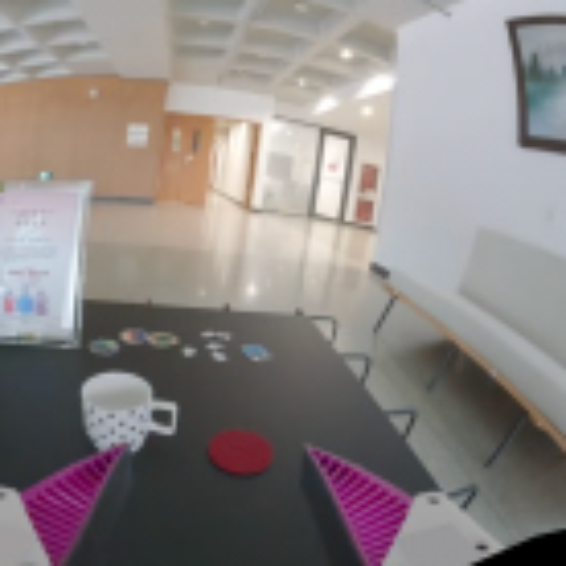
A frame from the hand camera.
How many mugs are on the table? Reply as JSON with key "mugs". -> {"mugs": 1}
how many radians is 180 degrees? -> 180 degrees is pi radians, about 3.14.
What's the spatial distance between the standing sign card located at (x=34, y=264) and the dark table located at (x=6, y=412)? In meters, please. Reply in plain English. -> Roughly 0.31 m in a straight line.
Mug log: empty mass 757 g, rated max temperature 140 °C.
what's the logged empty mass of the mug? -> 757 g
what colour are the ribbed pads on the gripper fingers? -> Magenta
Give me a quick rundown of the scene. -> A two-fingered gripper is over a black table holding a polka-dot mug, a round coaster-like disc, some small flat pieces and a sign in a clear stand. Behind it is a bright lobby with a shiny floor, a wood-panelled wall and glass doors. A long upholstered bench runs along the white wall on the right.
